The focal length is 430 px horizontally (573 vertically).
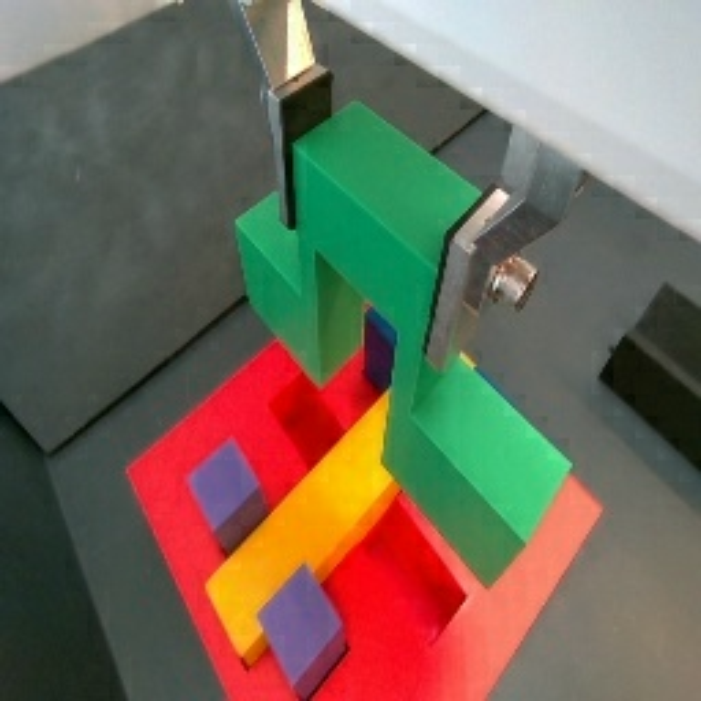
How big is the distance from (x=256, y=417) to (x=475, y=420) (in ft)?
0.62

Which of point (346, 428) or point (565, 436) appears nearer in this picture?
point (346, 428)

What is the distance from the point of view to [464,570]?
26.2cm

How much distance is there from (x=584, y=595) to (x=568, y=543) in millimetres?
61

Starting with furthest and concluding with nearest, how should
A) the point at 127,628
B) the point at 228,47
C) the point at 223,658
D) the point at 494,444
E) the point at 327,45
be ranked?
the point at 327,45, the point at 228,47, the point at 127,628, the point at 223,658, the point at 494,444

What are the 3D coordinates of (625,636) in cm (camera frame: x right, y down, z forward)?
(19.4, 14.5, 29.1)

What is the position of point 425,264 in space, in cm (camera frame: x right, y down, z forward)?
(2.4, -1.9, 12.3)

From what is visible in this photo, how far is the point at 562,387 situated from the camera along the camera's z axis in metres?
0.38

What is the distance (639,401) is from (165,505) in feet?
1.25

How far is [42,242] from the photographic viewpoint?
347 millimetres

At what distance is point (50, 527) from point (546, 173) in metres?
0.37

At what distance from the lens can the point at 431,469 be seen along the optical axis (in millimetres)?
171

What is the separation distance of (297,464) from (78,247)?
23.8 cm

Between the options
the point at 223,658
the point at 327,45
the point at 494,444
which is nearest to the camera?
the point at 494,444

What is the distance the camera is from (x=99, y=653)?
0.28 meters

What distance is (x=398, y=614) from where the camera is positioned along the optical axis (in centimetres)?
25.2

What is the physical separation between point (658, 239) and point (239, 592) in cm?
49.7

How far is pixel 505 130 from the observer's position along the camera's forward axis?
1.826 feet

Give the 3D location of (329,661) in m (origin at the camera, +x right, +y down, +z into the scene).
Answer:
(-0.007, 0.122, 0.225)

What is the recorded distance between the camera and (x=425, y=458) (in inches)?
6.73

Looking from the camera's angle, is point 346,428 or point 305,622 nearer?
point 305,622

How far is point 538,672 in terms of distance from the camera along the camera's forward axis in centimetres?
28.3
